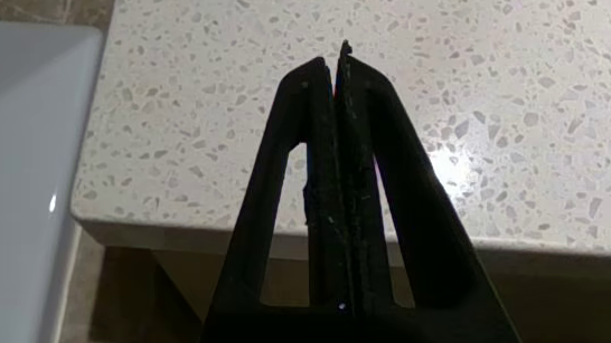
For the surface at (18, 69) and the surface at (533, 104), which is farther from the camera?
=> The surface at (18, 69)
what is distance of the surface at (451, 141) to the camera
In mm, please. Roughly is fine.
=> Approx. 276 mm
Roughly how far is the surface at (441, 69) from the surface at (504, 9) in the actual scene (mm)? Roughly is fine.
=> Approx. 39 mm
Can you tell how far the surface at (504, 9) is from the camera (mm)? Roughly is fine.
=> Approx. 297 mm
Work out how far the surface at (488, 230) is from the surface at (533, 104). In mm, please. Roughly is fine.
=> Approx. 54 mm
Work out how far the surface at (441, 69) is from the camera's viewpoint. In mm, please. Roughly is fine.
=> Approx. 288 mm
